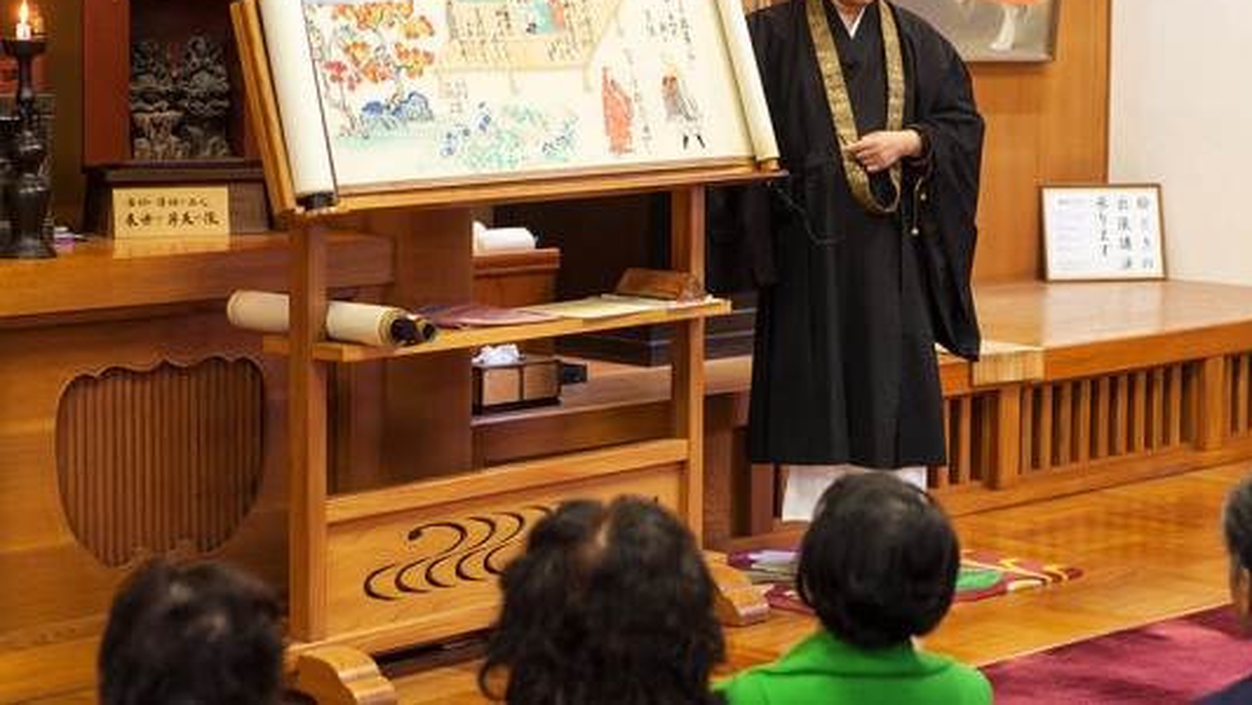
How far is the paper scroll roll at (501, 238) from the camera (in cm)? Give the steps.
Edge pixels: (472, 238), (536, 239)
Real size ≈ 14.8 cm
Size in pixels = sqrt((536 - 472)^2 + (239 - 238)^2) = 64 px
Focal length ≈ 2290 px
Depth = focal length * real size / size in pixels = 2290 * 14.8 / 64 = 529.6 cm
